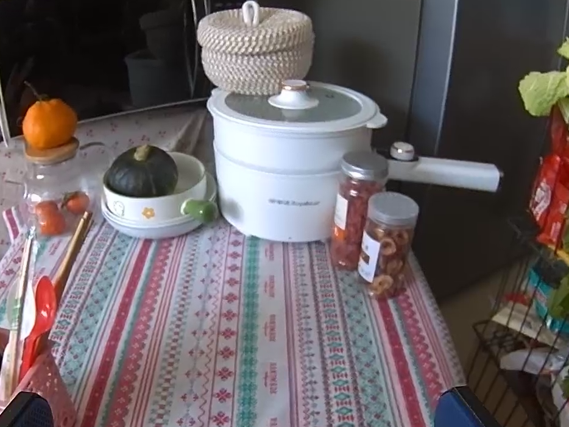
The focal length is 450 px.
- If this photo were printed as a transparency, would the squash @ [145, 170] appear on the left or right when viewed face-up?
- left
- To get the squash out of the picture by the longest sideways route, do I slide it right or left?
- right
